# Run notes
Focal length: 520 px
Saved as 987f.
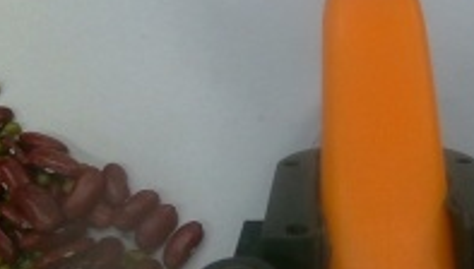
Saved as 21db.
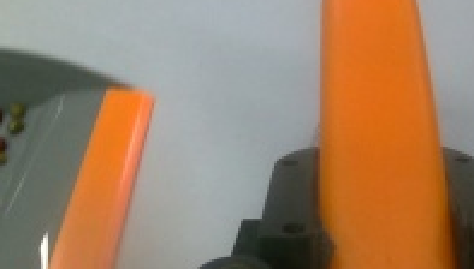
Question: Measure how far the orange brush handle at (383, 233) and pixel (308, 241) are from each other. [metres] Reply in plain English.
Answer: I'd say 0.015 meters.

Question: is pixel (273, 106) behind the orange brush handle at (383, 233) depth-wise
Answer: Yes.

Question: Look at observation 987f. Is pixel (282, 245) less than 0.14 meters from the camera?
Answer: Yes.

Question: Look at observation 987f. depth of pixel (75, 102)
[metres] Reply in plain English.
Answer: Its depth is about 0.182 meters.

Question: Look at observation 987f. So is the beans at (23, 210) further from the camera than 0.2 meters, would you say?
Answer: No.

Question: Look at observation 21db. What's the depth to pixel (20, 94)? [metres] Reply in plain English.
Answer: Somewhere near 0.221 meters.

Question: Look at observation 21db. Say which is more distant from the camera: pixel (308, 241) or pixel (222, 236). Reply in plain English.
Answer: It's pixel (222, 236).

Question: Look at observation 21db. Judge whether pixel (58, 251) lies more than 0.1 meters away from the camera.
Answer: Yes.

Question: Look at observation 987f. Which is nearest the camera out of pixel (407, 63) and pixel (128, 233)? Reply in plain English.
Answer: Pixel (407, 63) is closer to the camera.

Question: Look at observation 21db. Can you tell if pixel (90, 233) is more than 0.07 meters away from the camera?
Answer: Yes.

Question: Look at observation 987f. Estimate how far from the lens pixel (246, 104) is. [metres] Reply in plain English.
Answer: The camera is 0.175 meters from pixel (246, 104).

